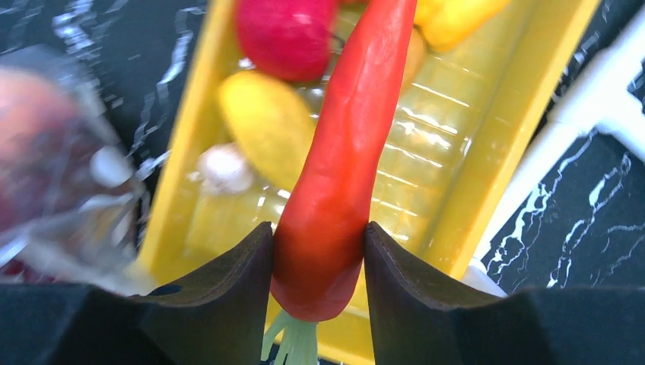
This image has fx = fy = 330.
In this image, which is closer: the orange-red carrot @ (342, 152) or the spot at pixel (90, 117)?

The orange-red carrot @ (342, 152).

In this image, which is closer: the spot at pixel (46, 95) or the spot at pixel (535, 249)?

The spot at pixel (46, 95).

In this image, which is closer: the spot at pixel (20, 39) or the spot at pixel (317, 69)?

The spot at pixel (317, 69).

Depth reading at the spot at pixel (407, 148), in cm? A rough figure will do.

Around 30 cm.

depth of the spot at pixel (506, 96)
I need it in cm. A rough figure will do.

Around 27 cm.

